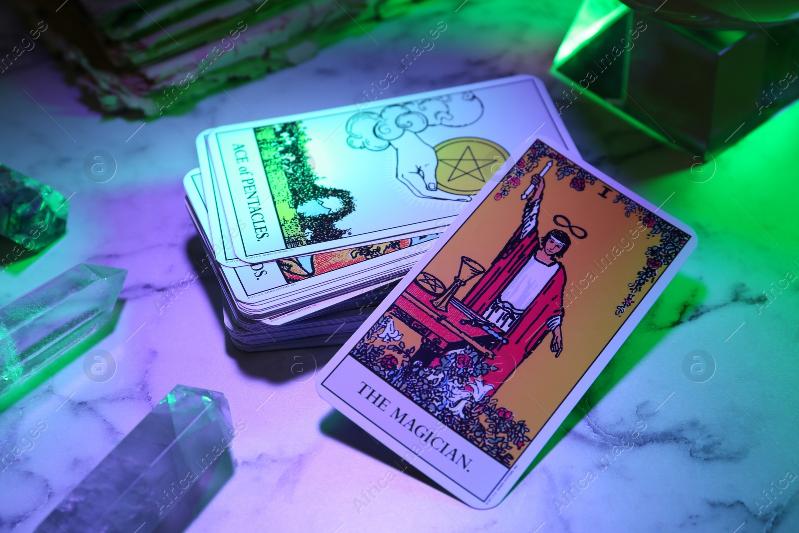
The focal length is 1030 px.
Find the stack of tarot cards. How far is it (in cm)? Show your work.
Pixel: (347, 201)
Edges: (215, 271), (545, 89)
Span in pixels = sqrt((545 - 215)**2 + (271 - 89)**2) = 377 px
Real span ~ 13.2 cm
Distance = focal length * real span / span in pixels = 1030 * 13.2 / 377 = 36.1 cm
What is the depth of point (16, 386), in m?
0.34
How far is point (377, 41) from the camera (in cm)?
43.2
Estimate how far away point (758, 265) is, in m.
0.36
